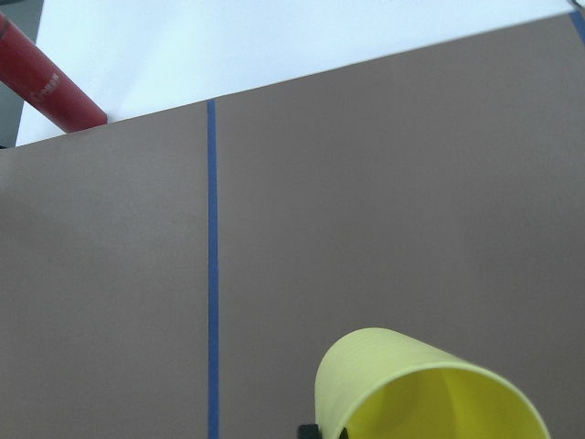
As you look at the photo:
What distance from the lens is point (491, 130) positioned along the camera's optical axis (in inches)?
16.06

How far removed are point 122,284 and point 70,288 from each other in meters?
0.062

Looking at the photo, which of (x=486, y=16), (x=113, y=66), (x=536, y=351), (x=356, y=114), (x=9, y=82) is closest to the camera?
(x=536, y=351)

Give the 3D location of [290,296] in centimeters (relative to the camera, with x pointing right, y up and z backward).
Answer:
(-0.3, -6.9, -39.1)

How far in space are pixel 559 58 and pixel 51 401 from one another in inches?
23.51

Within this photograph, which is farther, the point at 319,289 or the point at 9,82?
the point at 9,82

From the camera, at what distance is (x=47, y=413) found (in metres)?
0.399

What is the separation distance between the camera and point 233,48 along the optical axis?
671mm

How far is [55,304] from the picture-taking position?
44.4cm

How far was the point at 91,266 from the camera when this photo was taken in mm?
451

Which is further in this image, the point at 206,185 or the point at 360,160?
the point at 206,185

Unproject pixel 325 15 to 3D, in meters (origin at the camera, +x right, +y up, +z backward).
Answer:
(0.051, 0.318, -0.654)

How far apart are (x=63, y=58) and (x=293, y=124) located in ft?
1.758

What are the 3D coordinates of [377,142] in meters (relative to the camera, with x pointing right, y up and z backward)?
(0.085, 0.081, -0.431)

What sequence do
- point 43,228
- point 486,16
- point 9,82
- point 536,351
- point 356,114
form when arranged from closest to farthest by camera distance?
point 536,351, point 356,114, point 43,228, point 9,82, point 486,16

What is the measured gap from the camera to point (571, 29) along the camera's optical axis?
42.8cm

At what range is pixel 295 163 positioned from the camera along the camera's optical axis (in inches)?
17.45

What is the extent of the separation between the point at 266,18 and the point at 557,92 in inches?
17.71

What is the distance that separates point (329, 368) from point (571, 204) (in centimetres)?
28.4

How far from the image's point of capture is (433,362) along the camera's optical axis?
0.177 m

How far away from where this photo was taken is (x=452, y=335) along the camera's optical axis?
13.68 inches

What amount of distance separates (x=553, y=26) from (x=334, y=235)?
1.032 ft
